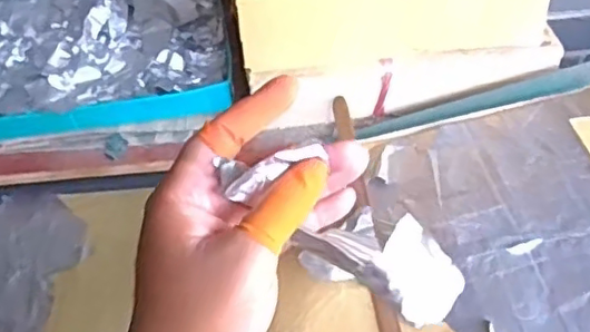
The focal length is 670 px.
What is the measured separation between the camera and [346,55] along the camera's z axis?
0.526m

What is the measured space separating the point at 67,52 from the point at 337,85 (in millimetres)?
227

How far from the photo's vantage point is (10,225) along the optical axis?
0.543 meters

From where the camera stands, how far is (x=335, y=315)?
1.399 feet

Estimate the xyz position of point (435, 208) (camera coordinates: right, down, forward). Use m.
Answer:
(0.097, 0.029, 0.458)

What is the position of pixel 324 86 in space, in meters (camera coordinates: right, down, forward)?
(0.025, -0.064, 0.540)

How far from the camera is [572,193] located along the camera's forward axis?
0.443 m

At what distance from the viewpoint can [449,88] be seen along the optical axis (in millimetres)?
562

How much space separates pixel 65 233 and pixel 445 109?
31.6 centimetres

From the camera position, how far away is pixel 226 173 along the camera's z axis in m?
0.296

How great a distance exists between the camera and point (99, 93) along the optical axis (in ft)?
1.845

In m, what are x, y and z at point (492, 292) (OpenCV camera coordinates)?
(0.122, 0.077, 0.410)

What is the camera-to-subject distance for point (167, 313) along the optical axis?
273 mm

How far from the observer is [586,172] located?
0.449 metres
